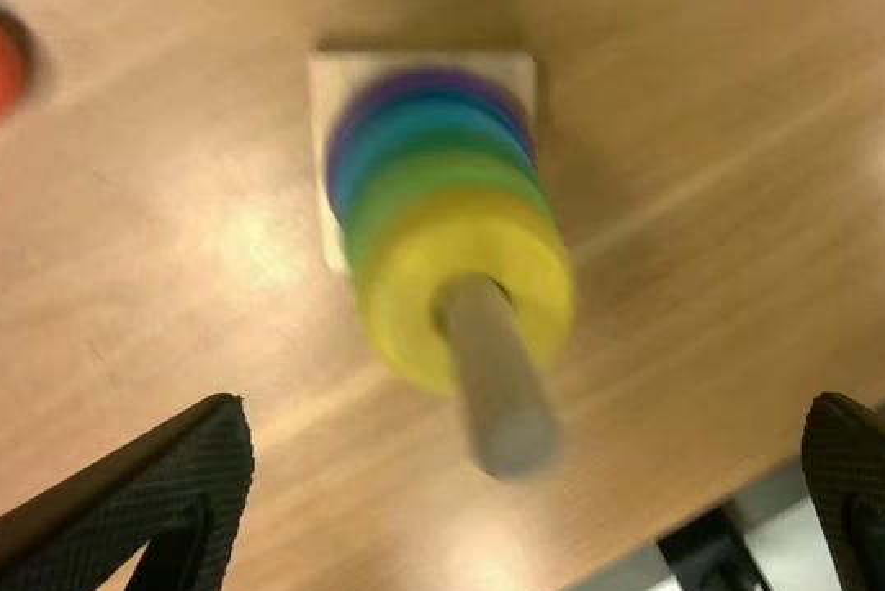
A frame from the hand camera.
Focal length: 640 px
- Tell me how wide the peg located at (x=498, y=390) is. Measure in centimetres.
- 1.4 centimetres
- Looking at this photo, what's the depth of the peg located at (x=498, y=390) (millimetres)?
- 102 millimetres
